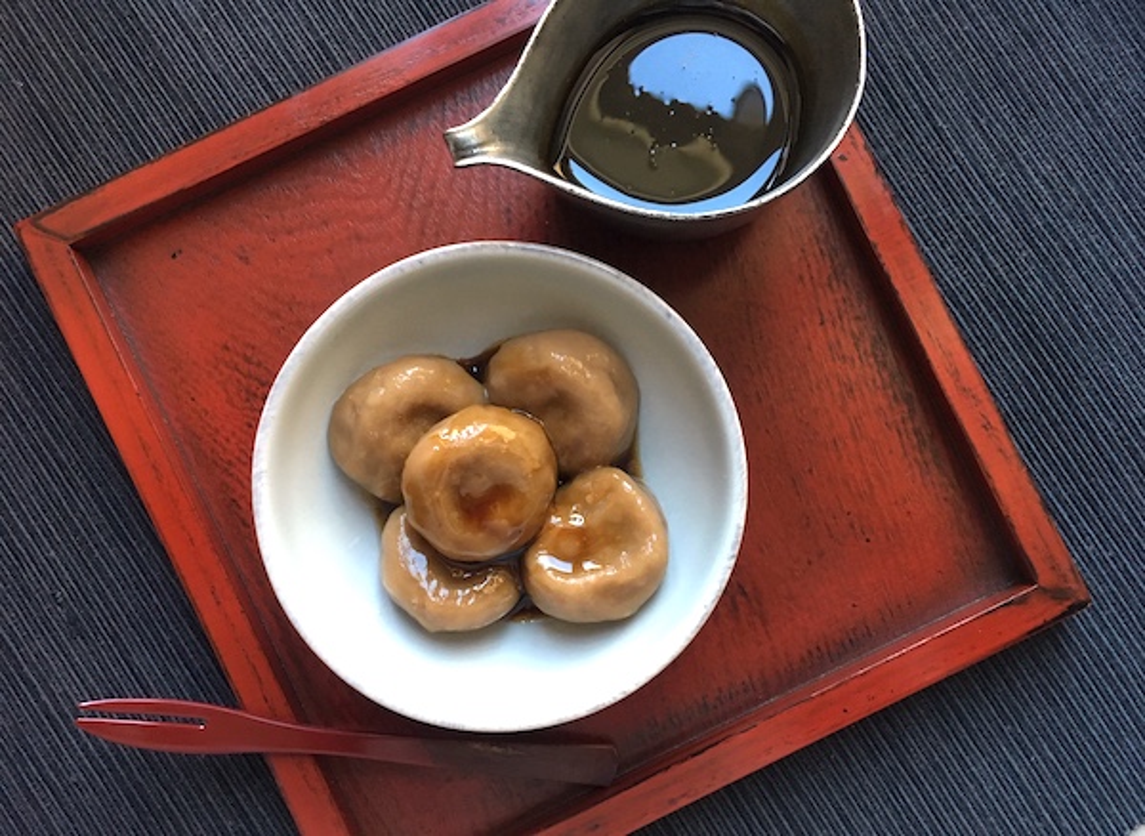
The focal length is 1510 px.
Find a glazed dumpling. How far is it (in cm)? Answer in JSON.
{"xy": [569, 394], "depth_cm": 36.6}
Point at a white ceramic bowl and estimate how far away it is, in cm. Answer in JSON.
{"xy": [348, 525], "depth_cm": 38.1}
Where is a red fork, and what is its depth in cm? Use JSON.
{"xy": [333, 741], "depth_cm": 38.7}
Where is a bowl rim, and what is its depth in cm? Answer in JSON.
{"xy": [504, 252], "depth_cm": 36.3}
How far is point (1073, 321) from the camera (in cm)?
43.1
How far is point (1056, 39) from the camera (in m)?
0.442
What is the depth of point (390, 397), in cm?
36.6
